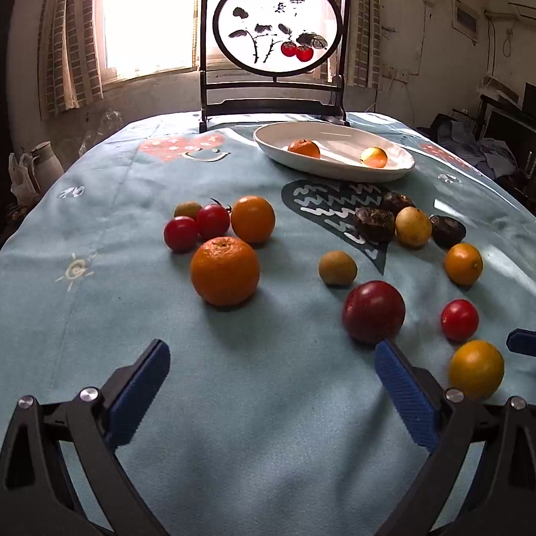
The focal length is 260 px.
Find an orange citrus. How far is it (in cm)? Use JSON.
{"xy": [225, 265], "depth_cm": 15.2}
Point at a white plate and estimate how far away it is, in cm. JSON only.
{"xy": [342, 145], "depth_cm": 42.9}
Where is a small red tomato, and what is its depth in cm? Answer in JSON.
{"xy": [459, 319], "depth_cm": 13.9}
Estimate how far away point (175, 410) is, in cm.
11.2
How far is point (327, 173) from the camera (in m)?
0.291
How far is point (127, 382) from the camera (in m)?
0.073
